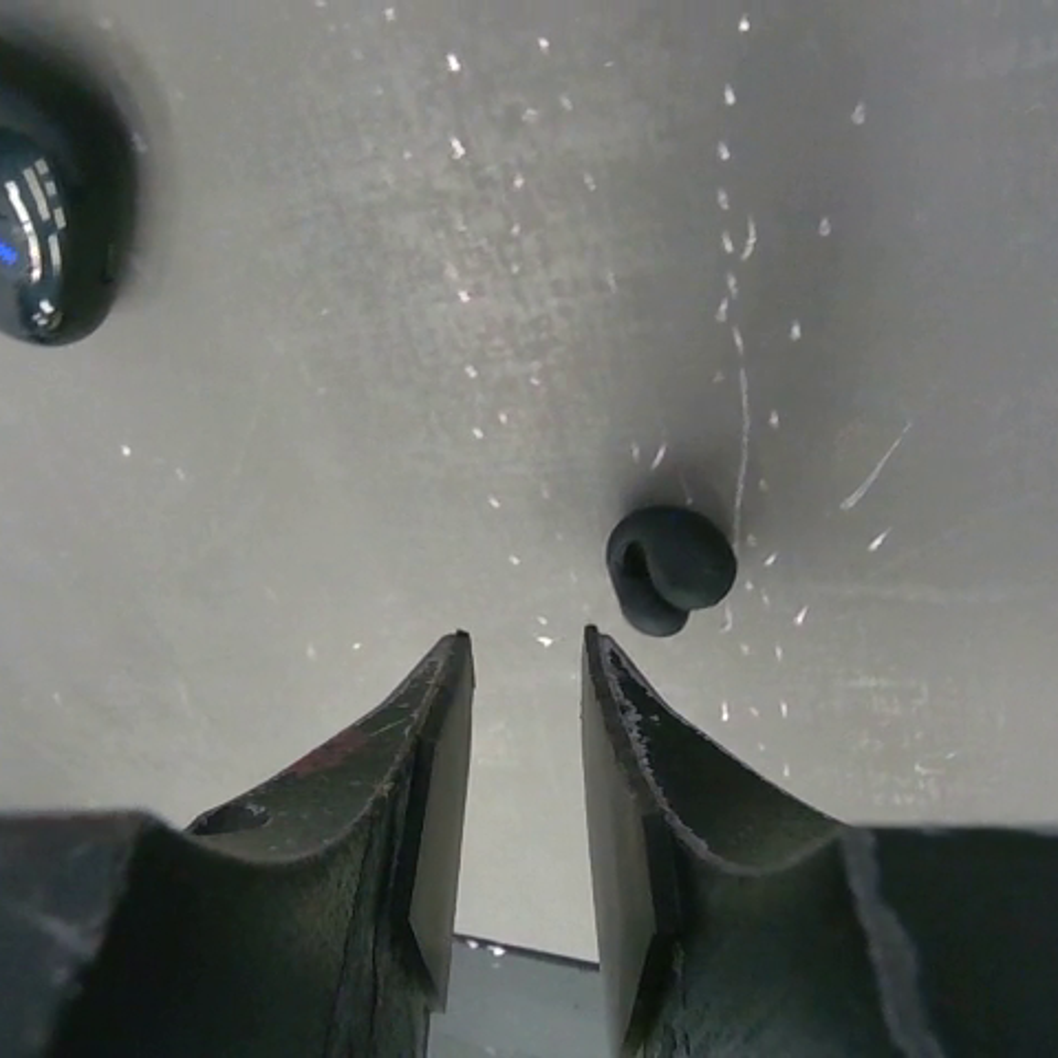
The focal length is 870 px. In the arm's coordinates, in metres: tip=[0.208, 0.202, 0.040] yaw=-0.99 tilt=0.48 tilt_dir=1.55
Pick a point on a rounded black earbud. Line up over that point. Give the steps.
Rounded black earbud: at (668, 560)
Spot straight below the gripper: (589, 556)
Offset right in the picture: about 0.018 m
Offset up in the picture: about 0.011 m
Picture right, in the arm's axes = (cos(yaw), sin(yaw)) = (cos(-0.99), sin(-0.99)) = (0.549, -0.836)
Picture up, in the arm's axes = (-sin(yaw), cos(yaw)) = (0.836, 0.549)
Move = offset right * picture right + offset up * picture up = 0.018 * (0.549, -0.836) + 0.011 * (0.836, 0.549) = (0.019, -0.009) m
Target = tip + move = (0.208, 0.202) + (0.019, -0.009) = (0.227, 0.193) m
Distance to move = sqrt(0.019^2 + (-0.009)^2) = 0.021 m
Lined up already (within 0.02 m)? 0.021 >= 0.02, so no
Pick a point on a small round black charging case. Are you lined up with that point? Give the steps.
Small round black charging case: at (3, 164)
Spot straight below the gripper: (589, 556)
Offset right in the picture: about -0.098 m
Offset up in the picture: about 0.071 m
Picture right, in the arm's axes = (cos(yaw), sin(yaw)) = (cos(-0.99), sin(-0.99)) = (0.549, -0.836)
Picture up, in the arm's axes = (-sin(yaw), cos(yaw)) = (0.836, 0.549)
Move = offset right * picture right + offset up * picture up = -0.098 * (0.549, -0.836) + 0.071 * (0.836, 0.549) = (0.006, 0.121) m
Target = tip + move = (0.208, 0.202) + (0.006, 0.121) = (0.214, 0.323) m
Distance to move = sqrt(0.006^2 + 0.121^2) = 0.121 m
Lined up (within 0.02 m)? 0.121 >= 0.02, so no
